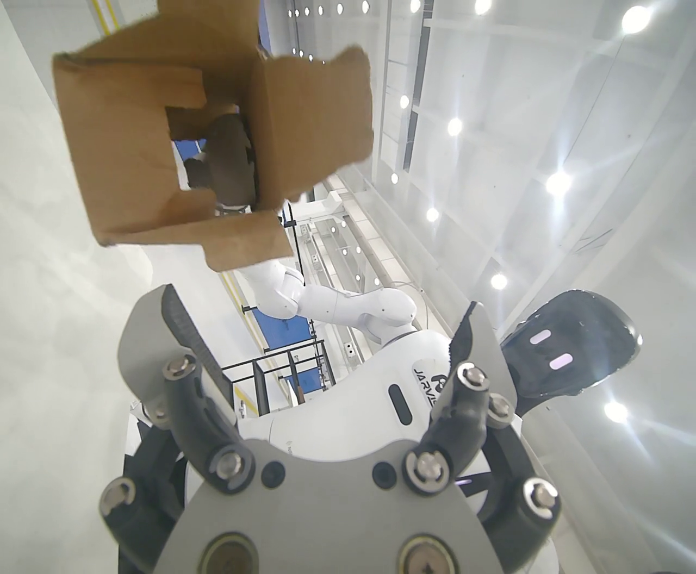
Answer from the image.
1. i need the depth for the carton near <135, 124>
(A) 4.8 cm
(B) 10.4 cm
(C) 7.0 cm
B
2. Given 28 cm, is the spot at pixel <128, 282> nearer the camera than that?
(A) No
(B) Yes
A
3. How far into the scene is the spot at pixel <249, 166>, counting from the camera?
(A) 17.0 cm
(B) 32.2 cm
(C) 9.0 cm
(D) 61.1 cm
A
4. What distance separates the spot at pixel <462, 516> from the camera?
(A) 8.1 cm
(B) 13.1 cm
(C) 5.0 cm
C
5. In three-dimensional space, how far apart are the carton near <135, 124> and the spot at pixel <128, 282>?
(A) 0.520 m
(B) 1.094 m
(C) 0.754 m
A
